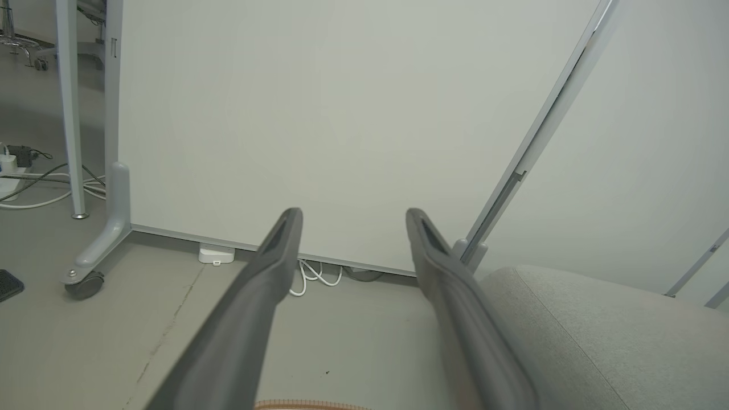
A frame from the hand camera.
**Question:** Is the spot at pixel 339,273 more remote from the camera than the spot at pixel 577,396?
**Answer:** Yes.

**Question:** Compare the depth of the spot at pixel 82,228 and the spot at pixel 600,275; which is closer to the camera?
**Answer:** The spot at pixel 82,228.

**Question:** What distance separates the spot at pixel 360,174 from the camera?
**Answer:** 29.2 inches.

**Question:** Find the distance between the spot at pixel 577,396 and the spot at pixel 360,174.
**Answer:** 23.4 inches.

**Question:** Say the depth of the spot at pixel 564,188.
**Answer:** 33.9 inches.

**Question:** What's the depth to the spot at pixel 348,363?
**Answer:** 25.9 inches.

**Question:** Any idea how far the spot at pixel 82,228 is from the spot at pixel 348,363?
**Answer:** 32.0 inches.

